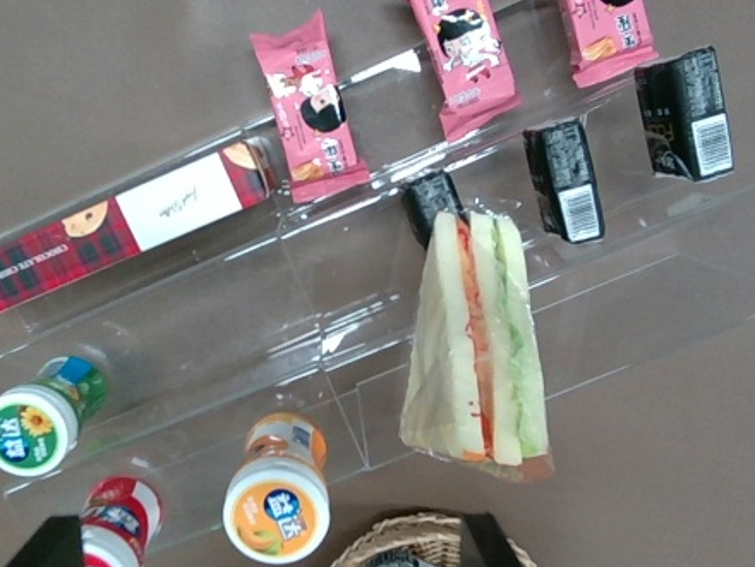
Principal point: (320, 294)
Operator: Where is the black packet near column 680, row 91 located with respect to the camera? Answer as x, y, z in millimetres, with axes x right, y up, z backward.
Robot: (208, 117, -378)
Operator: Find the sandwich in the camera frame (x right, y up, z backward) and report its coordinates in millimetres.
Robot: (73, -52, -314)
